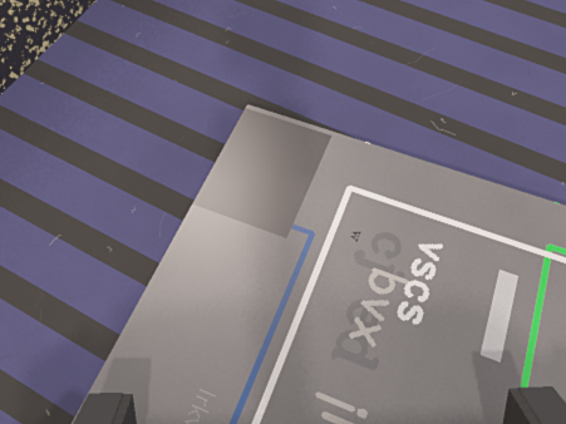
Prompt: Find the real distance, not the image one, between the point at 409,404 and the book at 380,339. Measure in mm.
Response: approximately 19 millimeters

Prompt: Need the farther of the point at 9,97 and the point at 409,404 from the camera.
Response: the point at 9,97

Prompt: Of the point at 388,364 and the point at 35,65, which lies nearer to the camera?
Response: the point at 388,364

